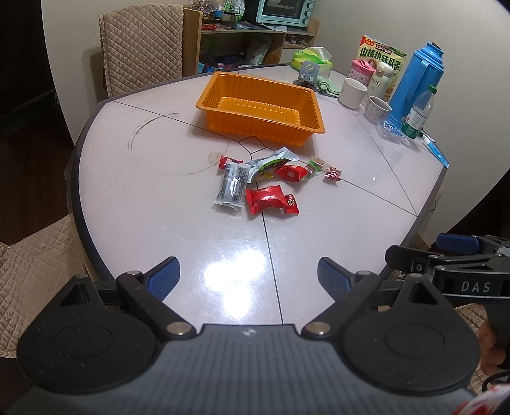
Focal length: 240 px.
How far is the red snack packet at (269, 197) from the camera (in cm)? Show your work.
Real size ≈ 6.1 cm
Edges: (247, 202), (283, 195)
Size in the image = √((283 - 247)² + (202 - 195)²) = 37 px
Distance = focal length × real size / size in the image = 240 × 6.1 / 37 = 39.6 cm
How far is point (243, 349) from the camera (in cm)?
5.2
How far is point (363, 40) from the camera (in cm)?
68.5
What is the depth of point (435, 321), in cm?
4.9
